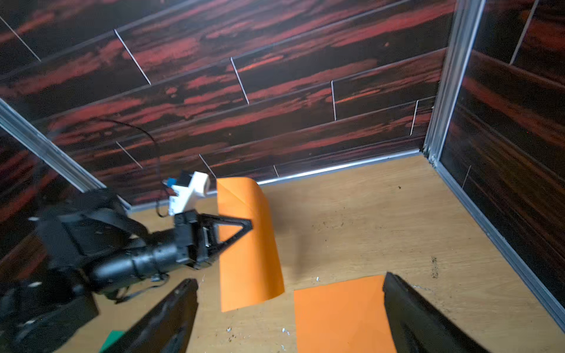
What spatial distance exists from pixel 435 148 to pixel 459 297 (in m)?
0.396

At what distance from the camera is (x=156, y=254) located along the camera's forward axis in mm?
260

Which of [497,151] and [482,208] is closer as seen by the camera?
[497,151]

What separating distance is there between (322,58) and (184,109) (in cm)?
39.9

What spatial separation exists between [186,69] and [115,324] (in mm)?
616

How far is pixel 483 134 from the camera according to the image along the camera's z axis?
1.437 feet

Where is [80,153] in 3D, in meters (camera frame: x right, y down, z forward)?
(-0.704, -0.069, 0.676)

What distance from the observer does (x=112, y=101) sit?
552mm

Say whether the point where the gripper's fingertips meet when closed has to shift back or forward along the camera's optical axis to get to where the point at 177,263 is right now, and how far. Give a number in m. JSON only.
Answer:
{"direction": "forward", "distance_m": 0.163}

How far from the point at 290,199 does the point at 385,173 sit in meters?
0.294

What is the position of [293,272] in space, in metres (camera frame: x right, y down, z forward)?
(0.018, 0.211, 0.458)

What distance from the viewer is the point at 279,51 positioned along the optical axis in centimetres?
47.5

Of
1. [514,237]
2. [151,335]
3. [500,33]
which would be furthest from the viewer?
[514,237]

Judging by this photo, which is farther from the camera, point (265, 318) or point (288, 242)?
point (288, 242)

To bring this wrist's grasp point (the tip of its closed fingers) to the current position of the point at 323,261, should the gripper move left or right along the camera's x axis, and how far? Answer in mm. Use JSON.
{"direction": "right", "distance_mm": 87}

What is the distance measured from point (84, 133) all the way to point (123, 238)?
0.608 metres

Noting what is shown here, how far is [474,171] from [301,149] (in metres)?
0.449

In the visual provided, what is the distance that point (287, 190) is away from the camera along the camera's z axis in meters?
0.652

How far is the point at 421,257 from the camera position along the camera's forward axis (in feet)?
1.343

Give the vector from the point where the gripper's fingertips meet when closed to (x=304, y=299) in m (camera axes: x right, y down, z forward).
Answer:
(0.037, 0.193, 0.317)

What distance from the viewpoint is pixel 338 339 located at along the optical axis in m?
0.353

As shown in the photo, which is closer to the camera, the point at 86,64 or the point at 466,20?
the point at 466,20

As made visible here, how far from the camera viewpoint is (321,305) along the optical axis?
1.300ft

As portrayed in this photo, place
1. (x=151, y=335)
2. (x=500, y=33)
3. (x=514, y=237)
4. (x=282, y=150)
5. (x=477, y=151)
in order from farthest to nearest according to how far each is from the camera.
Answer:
(x=282, y=150) > (x=477, y=151) > (x=514, y=237) > (x=500, y=33) > (x=151, y=335)

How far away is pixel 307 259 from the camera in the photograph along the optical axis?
469 millimetres

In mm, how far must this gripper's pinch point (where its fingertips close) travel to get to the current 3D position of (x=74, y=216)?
255

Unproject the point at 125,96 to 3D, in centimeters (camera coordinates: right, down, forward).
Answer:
(-44.0, -20.2, 54.1)
